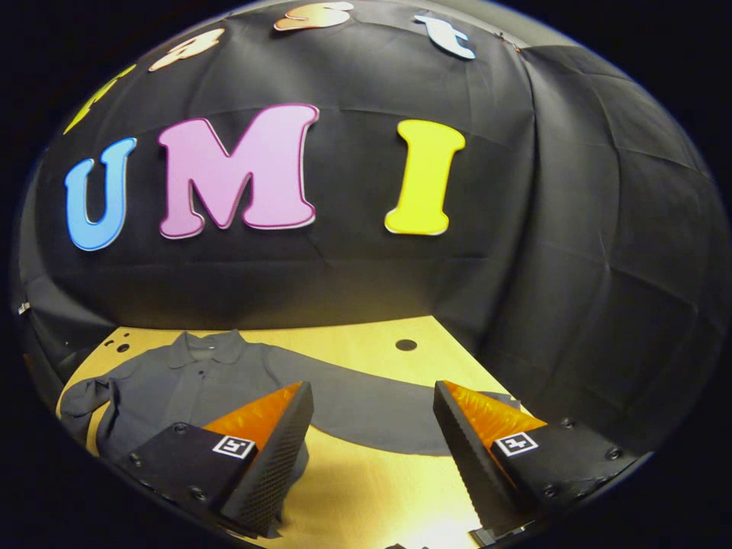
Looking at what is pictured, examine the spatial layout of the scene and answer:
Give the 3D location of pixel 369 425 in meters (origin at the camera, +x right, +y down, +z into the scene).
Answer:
(0.005, 0.291, 0.346)

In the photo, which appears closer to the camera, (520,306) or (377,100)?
(377,100)

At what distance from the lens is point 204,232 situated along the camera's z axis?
46.4 centimetres

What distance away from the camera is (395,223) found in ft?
1.924

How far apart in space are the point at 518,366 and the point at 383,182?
0.761 meters

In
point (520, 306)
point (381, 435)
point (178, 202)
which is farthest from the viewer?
point (520, 306)

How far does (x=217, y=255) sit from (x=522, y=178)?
3.017ft

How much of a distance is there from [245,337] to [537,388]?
907 mm

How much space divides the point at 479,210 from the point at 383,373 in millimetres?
562

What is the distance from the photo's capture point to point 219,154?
394mm

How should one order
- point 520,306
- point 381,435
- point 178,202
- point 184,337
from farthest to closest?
point 520,306
point 184,337
point 178,202
point 381,435

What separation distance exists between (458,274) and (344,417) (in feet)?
1.833

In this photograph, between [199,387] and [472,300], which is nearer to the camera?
[199,387]

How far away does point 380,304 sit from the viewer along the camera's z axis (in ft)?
2.254

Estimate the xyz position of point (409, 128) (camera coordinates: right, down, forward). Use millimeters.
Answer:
(104, -401, 488)

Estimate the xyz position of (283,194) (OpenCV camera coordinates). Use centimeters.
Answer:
(-17.7, -19.6, 48.0)

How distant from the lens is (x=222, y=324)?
0.573 m

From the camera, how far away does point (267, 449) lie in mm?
66

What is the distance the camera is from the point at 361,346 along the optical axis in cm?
60.1

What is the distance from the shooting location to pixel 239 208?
1.532ft

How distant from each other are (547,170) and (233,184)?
897mm

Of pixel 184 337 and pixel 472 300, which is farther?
pixel 472 300

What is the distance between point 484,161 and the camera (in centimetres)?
57.7
